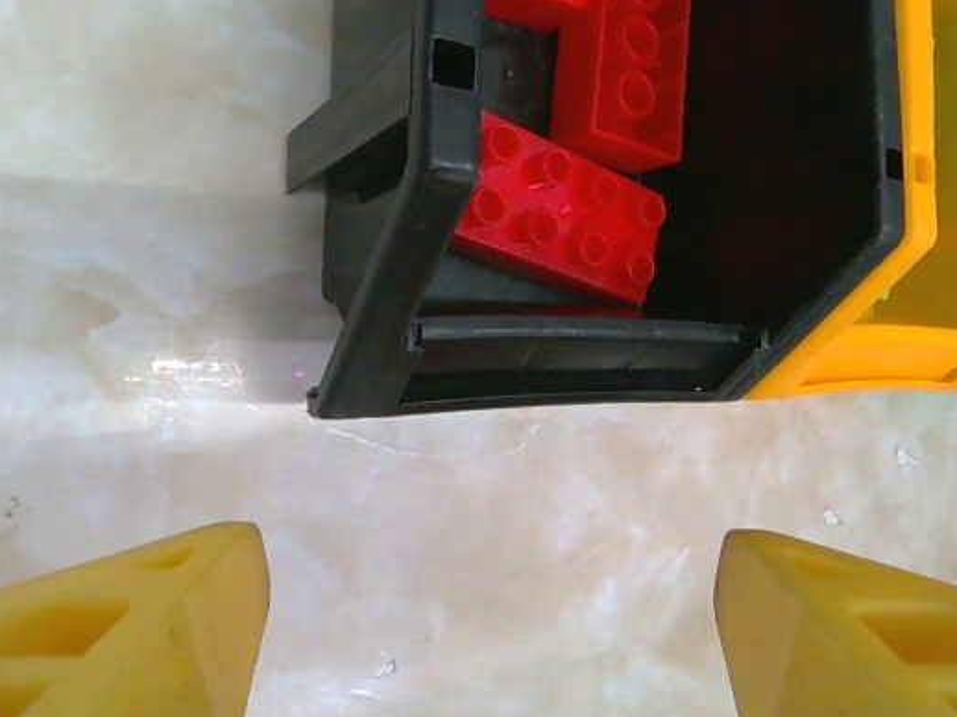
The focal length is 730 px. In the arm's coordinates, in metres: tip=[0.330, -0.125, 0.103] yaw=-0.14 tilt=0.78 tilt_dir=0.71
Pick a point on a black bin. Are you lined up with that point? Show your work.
Black bin: pixel (379, 265)
Going straight down, the gripper lands at: (284, 478)
Offset right in the picture ≈ -0.005 m (measured parallel to the ground, though from here the point appears right of the landing spot)
Offset up in the picture ≈ 0.042 m
Picture right, in the arm's axes = (cos(yaw), sin(yaw)) = (cos(-0.14), sin(-0.14)) = (0.990, -0.140)
Picture up, in the arm's axes = (-sin(yaw), cos(yaw)) = (0.140, 0.990)
Move = offset right * picture right + offset up * picture up = -0.005 * (0.990, -0.140) + 0.042 * (0.140, 0.990) = (0.001, 0.042) m
Goal = tip + move = (0.330, -0.125) + (0.001, 0.042) = (0.331, -0.083) m
Length of the move = sqrt(0.001^2 + 0.042^2) = 0.042 m
Lined up (within 0.02 m)? 0.042 >= 0.02, so no
